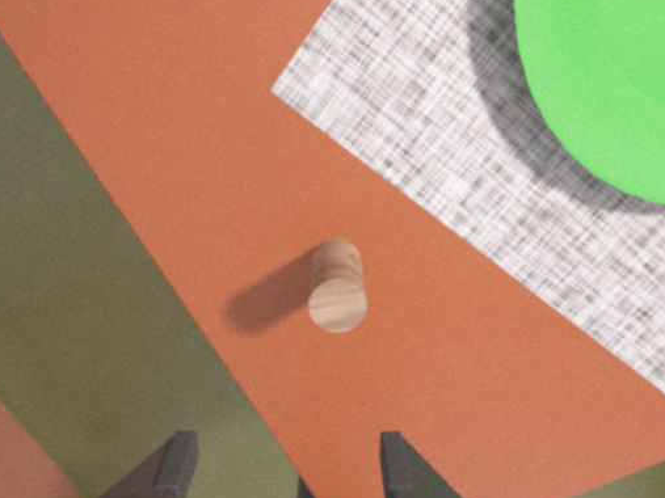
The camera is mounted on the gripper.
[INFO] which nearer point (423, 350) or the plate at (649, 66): The plate at (649, 66)
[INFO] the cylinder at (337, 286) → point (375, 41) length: 13.3 centimetres
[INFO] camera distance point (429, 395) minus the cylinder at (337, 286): 9.8 centimetres
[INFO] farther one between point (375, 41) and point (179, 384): Point (179, 384)
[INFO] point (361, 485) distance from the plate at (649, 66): 32.2 centimetres
